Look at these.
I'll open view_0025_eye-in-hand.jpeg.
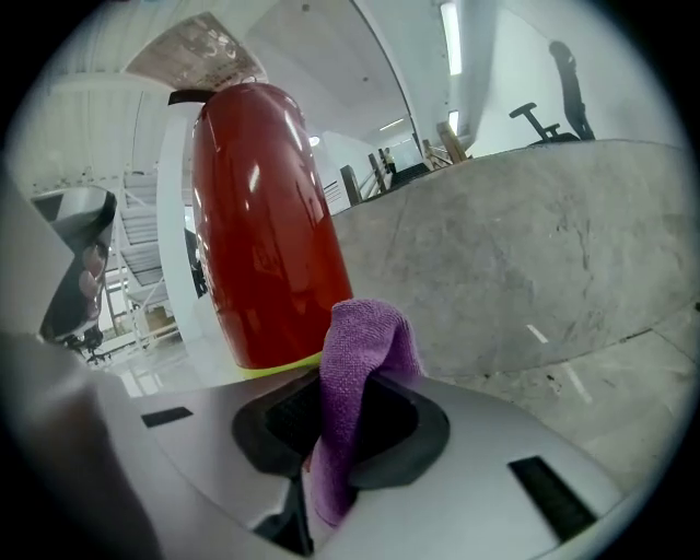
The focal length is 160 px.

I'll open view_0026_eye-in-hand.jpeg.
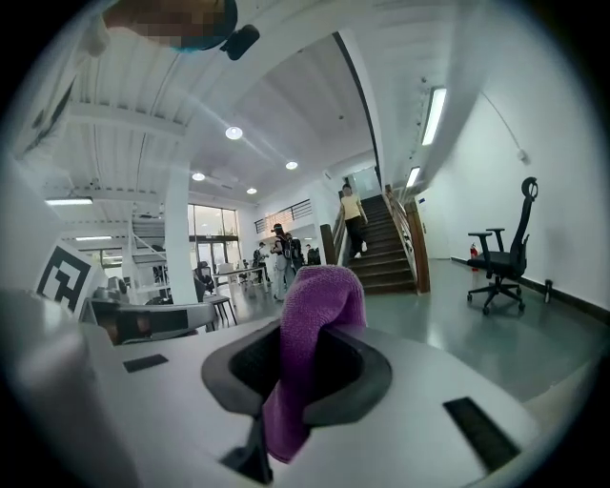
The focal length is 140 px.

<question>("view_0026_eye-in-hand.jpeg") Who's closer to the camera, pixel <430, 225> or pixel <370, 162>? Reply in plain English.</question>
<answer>Going with pixel <430, 225>.</answer>
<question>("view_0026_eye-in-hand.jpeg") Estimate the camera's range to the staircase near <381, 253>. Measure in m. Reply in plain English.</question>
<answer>Roughly 2.65 m.</answer>
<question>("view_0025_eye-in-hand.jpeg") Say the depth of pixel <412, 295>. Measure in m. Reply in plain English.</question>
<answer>It's roughly 0.22 m from the lens.</answer>
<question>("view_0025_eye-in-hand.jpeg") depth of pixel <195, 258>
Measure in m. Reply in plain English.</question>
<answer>Estimated at 1.32 m.</answer>
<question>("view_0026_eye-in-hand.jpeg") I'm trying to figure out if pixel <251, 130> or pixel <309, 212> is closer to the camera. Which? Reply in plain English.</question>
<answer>Pixel <251, 130> is closest.</answer>
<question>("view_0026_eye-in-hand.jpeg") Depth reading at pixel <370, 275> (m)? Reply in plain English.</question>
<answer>It's 2.34 m away.</answer>
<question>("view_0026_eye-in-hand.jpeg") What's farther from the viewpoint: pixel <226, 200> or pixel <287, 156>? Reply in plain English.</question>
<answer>Pixel <226, 200>, it's more distant.</answer>
